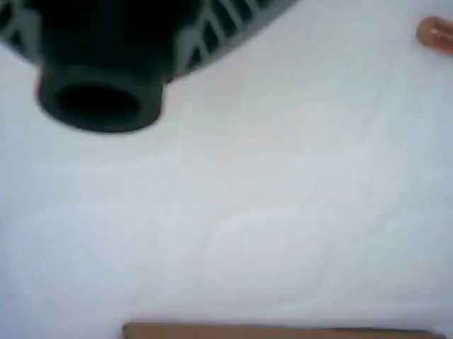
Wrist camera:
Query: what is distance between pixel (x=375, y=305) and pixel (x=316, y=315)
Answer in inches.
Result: Straight line: 1.1 inches.
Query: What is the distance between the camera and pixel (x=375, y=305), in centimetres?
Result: Around 15.4 centimetres.
